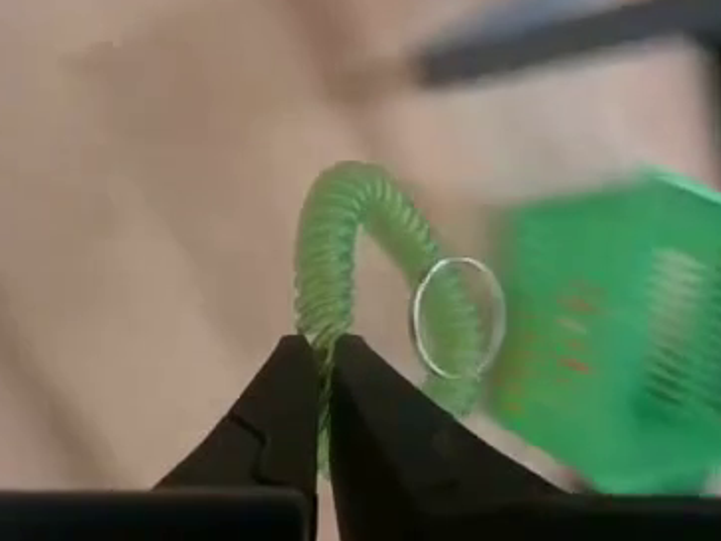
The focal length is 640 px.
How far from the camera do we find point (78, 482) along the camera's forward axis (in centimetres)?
16.2

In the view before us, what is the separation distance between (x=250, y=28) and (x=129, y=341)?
98 millimetres

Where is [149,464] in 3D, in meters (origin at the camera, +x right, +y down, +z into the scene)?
(-0.059, 0.055, 0.176)

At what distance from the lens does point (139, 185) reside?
16.7 centimetres

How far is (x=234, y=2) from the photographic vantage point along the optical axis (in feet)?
0.600

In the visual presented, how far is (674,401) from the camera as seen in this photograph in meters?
0.351

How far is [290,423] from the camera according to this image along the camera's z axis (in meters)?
0.073

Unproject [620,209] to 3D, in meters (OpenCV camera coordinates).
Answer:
(0.089, -0.022, 0.238)

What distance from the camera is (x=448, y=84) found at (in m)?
0.241

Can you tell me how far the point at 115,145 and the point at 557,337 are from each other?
0.174 metres

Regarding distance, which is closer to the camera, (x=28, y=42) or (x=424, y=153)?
(x=28, y=42)

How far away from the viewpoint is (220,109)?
0.182m

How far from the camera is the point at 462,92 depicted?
255 millimetres

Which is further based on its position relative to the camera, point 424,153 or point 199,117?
point 424,153

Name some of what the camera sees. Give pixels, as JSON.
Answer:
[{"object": "green coiled keyring band", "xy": [335, 248]}, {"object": "green mesh tray", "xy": [648, 331]}]

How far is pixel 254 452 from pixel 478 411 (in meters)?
0.221

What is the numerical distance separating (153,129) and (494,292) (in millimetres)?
161

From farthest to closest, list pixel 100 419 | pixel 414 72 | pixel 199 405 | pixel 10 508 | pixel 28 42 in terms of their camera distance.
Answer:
pixel 414 72
pixel 199 405
pixel 100 419
pixel 28 42
pixel 10 508
